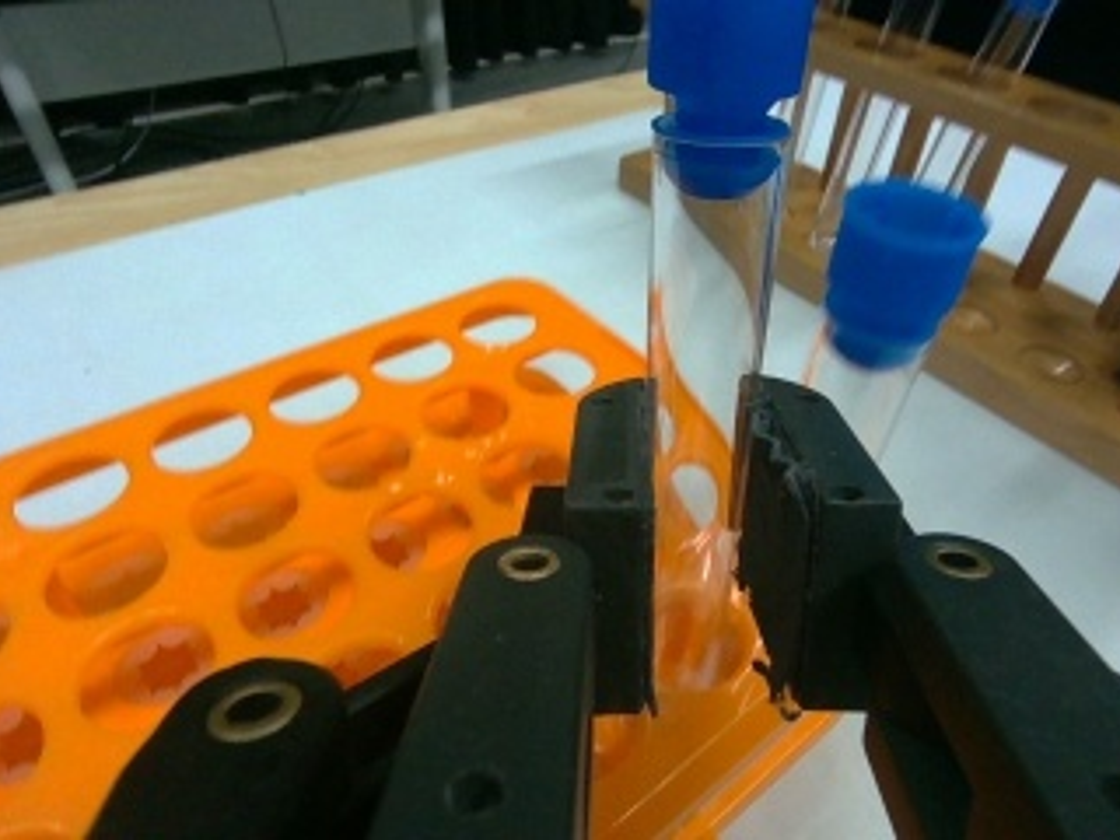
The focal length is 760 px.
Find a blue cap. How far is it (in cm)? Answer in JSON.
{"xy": [911, 232], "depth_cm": 8.2}
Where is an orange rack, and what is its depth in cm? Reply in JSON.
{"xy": [257, 519], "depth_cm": 13.6}
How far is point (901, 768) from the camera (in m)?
0.067
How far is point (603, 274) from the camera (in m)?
0.290
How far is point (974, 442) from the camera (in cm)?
23.2
